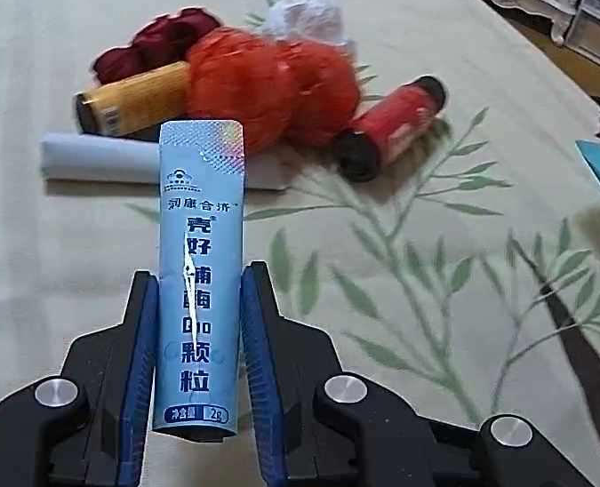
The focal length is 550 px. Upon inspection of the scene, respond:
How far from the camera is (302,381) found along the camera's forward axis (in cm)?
8.7

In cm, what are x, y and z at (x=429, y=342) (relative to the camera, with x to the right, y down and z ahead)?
(4.4, 3.4, 18.1)

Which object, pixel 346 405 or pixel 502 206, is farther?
pixel 502 206

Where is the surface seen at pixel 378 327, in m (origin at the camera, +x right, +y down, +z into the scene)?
(0.027, 0.028, 0.181)

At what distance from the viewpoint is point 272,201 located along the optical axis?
20.7cm

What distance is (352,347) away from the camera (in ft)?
0.58

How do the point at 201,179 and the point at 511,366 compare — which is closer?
the point at 201,179

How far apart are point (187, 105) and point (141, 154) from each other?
0.03 metres

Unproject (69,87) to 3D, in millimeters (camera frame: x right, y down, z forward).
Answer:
(-107, -72, 231)

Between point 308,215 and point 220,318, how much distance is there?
9.8cm

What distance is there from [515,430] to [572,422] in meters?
0.12

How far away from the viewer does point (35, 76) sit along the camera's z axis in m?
0.23

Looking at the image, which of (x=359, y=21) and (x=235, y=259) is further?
(x=359, y=21)

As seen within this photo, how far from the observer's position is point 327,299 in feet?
0.61

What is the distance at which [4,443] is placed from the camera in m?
0.06

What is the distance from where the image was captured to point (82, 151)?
18.8 cm

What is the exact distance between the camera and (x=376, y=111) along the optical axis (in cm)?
21.8

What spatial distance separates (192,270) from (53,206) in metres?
0.10

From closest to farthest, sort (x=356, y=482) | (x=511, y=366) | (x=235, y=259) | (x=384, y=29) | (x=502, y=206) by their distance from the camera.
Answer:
(x=356, y=482) < (x=235, y=259) < (x=511, y=366) < (x=502, y=206) < (x=384, y=29)

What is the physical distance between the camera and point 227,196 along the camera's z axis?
0.14m

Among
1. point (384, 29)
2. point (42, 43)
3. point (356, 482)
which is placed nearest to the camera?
point (356, 482)

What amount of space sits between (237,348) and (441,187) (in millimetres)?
144

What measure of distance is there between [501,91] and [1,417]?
287 mm
